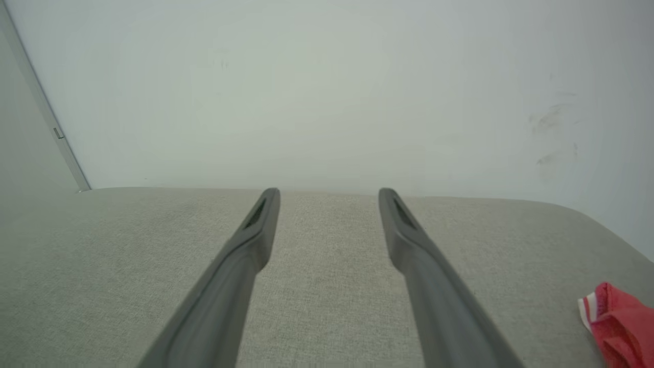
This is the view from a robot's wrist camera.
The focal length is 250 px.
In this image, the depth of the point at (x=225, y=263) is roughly 0.071 metres.
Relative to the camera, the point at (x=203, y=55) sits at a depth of 0.604 metres.
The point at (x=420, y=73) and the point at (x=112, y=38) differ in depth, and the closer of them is the point at (x=420, y=73).
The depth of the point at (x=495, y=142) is 0.556 metres.
